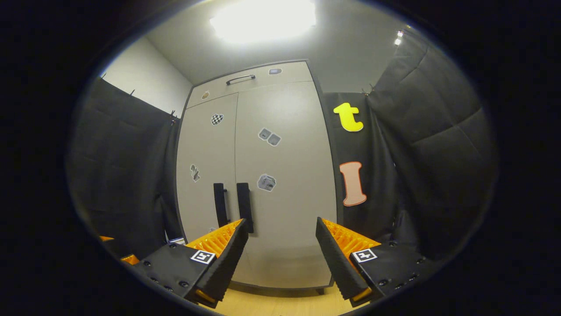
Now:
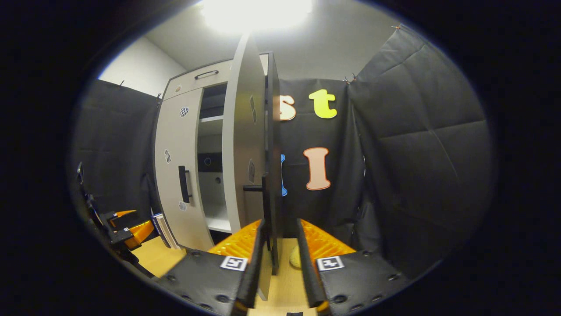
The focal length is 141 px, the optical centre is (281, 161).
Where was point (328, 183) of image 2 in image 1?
[364, 197]
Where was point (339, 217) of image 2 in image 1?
[376, 230]
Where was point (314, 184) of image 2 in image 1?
[350, 199]
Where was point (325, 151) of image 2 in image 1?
[358, 164]
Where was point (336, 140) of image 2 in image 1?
[367, 153]
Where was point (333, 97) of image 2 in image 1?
[356, 110]
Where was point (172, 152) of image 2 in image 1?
[200, 168]
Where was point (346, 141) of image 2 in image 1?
[376, 152]
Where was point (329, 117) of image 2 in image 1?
[357, 130]
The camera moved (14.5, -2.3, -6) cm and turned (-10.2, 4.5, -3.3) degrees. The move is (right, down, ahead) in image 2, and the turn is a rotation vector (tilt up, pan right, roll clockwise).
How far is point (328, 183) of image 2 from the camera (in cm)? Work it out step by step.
Same point in image 1: (364, 197)
Lens distortion: too large to triangulate
Depth by eye ≈ 93.0 cm
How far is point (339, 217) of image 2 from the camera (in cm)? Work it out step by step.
Same point in image 1: (376, 230)
Lens distortion: too large to triangulate
Depth by eye ≈ 89.9 cm
